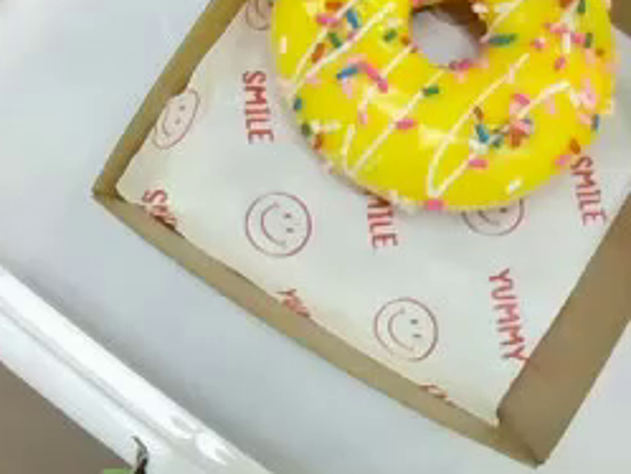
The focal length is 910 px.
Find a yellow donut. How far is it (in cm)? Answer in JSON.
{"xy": [457, 138], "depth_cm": 22.1}
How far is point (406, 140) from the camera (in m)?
0.221
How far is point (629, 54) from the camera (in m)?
0.268
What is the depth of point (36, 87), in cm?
24.2
